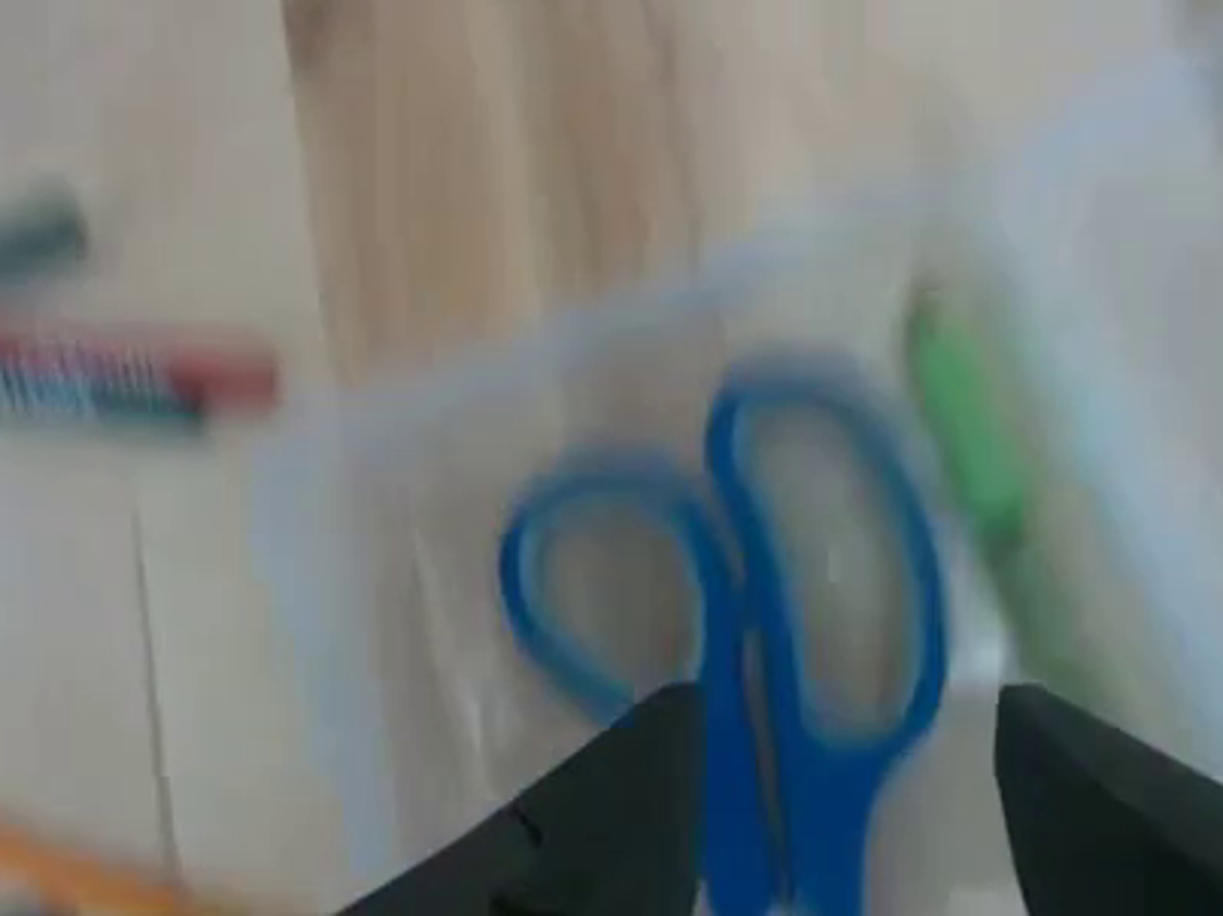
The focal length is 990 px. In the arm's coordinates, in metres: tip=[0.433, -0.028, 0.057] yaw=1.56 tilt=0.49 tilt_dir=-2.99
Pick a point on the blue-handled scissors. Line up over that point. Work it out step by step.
Blue-handled scissors: at (754, 656)
Spot straight below the gripper: (851, 705)
Gap right in the picture ≈ -0.017 m
Gap up in the picture ≈ 0.009 m
Picture right, in the arm's axes = (cos(yaw), sin(yaw)) = (cos(1.56), sin(1.56)) = (0.011, 1.000)
Picture up, in the arm's axes = (-sin(yaw), cos(yaw)) = (-1.000, 0.011)
Move = gap right × picture right + gap up × picture up = -0.017 × (0.011, 1.000) + 0.009 × (-1.000, 0.011) = (-0.009, -0.017) m
Goal = tip + move = (0.433, -0.028) + (-0.009, -0.017) = (0.424, -0.045) m
Distance to move = √((-0.009)² + (-0.017)²) = 0.019 m
Lined up before the move (within 0.02 m)? 0.019 < 0.02, so yes
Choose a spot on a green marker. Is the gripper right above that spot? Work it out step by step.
Green marker: at (978, 456)
Spot straight below the gripper: (851, 705)
Gap right in the picture ≈ 0.024 m
Gap up in the picture ≈ 0.044 m
Picture right, in the arm's axes = (cos(yaw), sin(yaw)) = (cos(1.56), sin(1.56)) = (0.011, 1.000)
Picture up, in the arm's axes = (-sin(yaw), cos(yaw)) = (-1.000, 0.011)
Move = gap right × picture right + gap up × picture up = 0.024 × (0.011, 1.000) + 0.044 × (-1.000, 0.011) = (-0.044, 0.024) m
Goal = tip + move = (0.433, -0.028) + (-0.044, 0.024) = (0.389, -0.004) m
Distance to move = √((-0.044)² + 0.024²) = 0.050 m
Lined up (within 0.02 m)? 0.050 ≥ 0.02, so no
